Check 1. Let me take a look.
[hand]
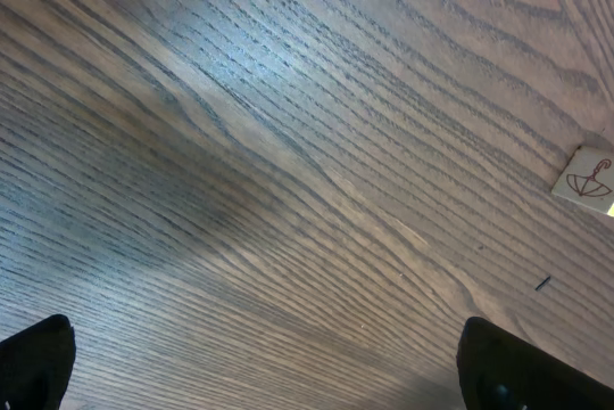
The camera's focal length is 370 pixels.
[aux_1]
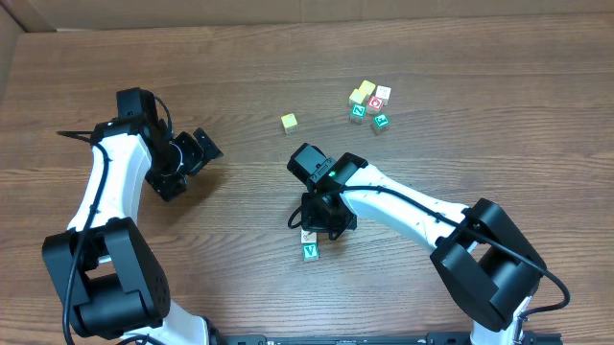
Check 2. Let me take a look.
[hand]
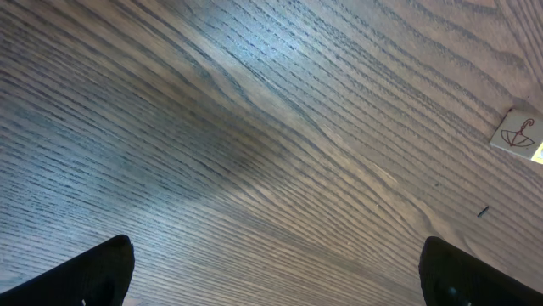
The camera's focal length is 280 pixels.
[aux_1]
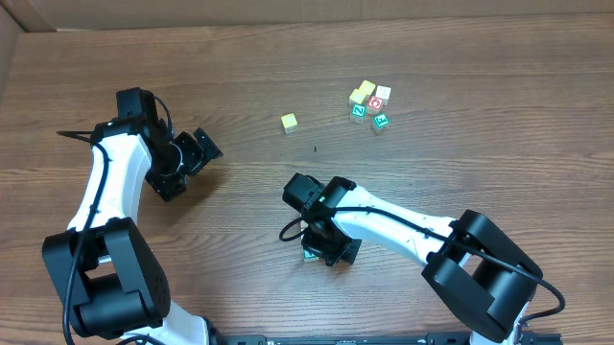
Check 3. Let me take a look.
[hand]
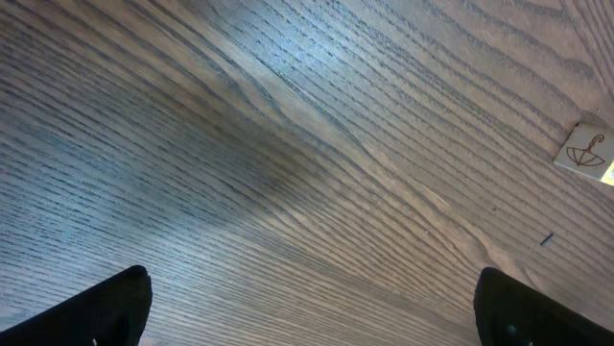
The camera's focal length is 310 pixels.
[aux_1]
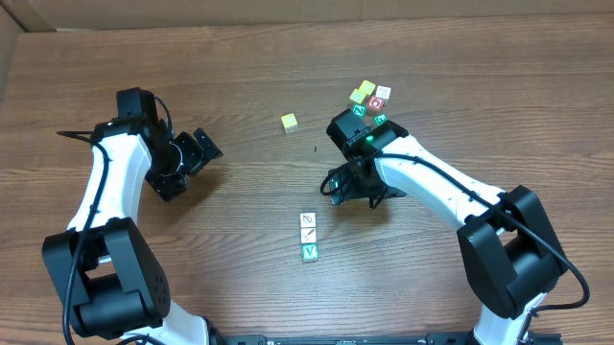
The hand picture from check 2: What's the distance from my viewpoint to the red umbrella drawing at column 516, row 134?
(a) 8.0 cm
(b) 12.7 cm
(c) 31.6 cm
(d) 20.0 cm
d

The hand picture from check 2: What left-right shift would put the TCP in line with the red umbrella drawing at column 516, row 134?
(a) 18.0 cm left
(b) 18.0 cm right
b

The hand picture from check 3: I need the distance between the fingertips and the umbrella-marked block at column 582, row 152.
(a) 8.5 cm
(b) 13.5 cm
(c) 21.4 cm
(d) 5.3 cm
c

